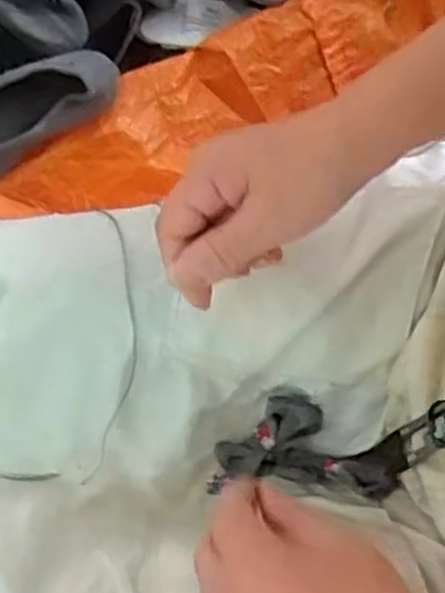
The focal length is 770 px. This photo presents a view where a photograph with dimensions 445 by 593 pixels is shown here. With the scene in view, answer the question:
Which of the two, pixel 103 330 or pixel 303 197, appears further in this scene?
pixel 103 330

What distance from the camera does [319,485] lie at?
503 mm

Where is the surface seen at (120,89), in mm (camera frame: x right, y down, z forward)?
(-111, -225, 833)

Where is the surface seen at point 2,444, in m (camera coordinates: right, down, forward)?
(-0.139, 0.094, 0.484)

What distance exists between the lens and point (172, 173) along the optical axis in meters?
0.853

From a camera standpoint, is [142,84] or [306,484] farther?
[142,84]

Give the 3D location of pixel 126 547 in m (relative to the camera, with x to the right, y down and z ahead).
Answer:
(-0.059, 0.152, 0.467)

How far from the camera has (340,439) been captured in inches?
20.17

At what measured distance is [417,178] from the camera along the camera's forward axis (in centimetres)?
48.1

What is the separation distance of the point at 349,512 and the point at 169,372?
138 mm

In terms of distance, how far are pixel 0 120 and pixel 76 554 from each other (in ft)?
1.652

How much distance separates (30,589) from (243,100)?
0.621 metres

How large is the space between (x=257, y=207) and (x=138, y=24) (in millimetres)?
626

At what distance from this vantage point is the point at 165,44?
0.926m

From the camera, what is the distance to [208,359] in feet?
1.505

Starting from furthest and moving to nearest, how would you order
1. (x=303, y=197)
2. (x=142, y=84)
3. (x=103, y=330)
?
(x=142, y=84), (x=103, y=330), (x=303, y=197)

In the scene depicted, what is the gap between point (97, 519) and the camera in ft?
1.588

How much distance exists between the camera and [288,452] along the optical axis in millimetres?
514

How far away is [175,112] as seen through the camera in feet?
2.827

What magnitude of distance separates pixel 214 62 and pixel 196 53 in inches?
0.95

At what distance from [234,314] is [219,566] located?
5.80 inches

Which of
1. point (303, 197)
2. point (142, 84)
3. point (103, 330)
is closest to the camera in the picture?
point (303, 197)
